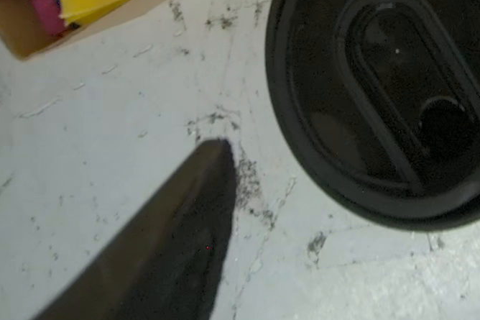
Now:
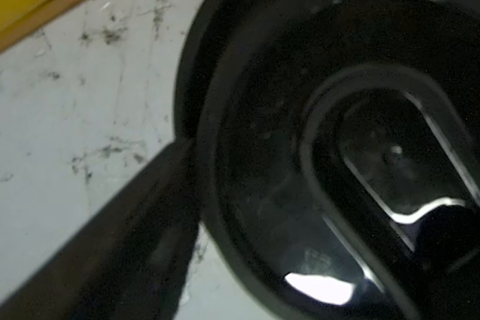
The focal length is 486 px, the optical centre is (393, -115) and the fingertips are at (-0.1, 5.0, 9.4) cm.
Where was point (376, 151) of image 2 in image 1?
[390, 58]
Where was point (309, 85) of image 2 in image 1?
out of view
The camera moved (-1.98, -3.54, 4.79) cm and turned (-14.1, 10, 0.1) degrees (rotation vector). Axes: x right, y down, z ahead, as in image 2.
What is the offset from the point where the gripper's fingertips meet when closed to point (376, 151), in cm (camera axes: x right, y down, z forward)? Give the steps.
Same point in image 1: (390, 58)
Lens distortion: small
Without the rotation = (390, 58) rotated by (14.1, -10, -0.1) degrees = (306, -67)
Shift in y = -67 − 151 = -218 px
Pixels from centre = -67 − (-115) = 48 px
Depth = (focal length × move down − pixels from centre × move ahead) / shift = (486 × (-3.54) − 48 × 4.79) / (-218) = (-1720.44 − 229.92) / (-218) = -1950.36 / (-218) = 8.9 cm
Right of the camera ≈ -0.3 cm
Down from the camera ≈ 4.6 cm
Offset = (right, down, depth) − fingertips = (-0.3, 4.6, 8.9) − (-0.1, 5.0, 9.4) = (-0.2, -0.4, -0.5) cm
Between the fingers? yes
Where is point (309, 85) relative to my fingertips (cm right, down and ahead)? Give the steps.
Same point in image 1: out of view, so can't triangulate
Depth by eye ≈ 8.7 cm
Right of the camera ≈ -1.5 cm
Down from the camera ≈ 3.3 cm
Offset = (right, down, depth) − fingertips = (-1.5, 3.3, 8.7) − (-0.1, 5.0, 9.4) = (-1.4, -1.7, -0.7) cm
Between the fingers? no
